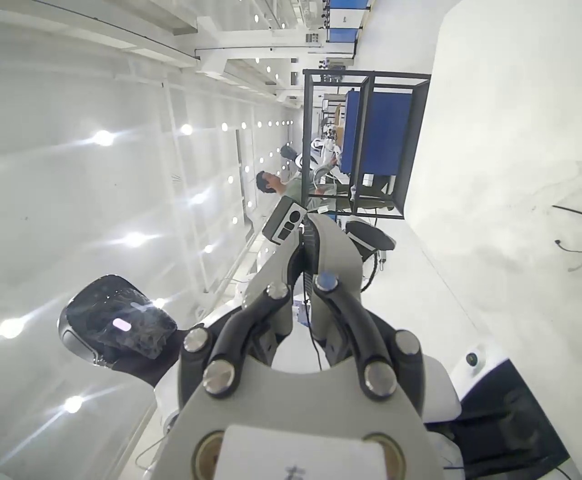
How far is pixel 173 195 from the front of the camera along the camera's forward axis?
4301 millimetres

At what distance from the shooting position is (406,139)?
154.5 centimetres

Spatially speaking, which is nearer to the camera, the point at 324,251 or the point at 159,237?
the point at 324,251

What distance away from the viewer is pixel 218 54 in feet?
14.418

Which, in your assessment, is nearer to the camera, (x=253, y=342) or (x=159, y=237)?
(x=253, y=342)

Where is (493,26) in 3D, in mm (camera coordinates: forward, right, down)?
(365, 364, -375)

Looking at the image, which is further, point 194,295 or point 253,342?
point 194,295

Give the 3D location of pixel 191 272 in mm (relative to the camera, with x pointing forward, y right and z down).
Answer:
(4862, -2391, 1008)

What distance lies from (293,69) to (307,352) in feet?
24.485

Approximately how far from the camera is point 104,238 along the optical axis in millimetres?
3125

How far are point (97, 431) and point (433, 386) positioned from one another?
4.810 metres

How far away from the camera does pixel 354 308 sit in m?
0.077

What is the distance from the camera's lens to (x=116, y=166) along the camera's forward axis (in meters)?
3.224

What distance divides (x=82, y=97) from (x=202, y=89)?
8.464 ft

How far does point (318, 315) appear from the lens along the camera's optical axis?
0.089 m

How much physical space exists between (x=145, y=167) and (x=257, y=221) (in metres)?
4.265

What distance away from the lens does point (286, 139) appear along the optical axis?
24.379ft
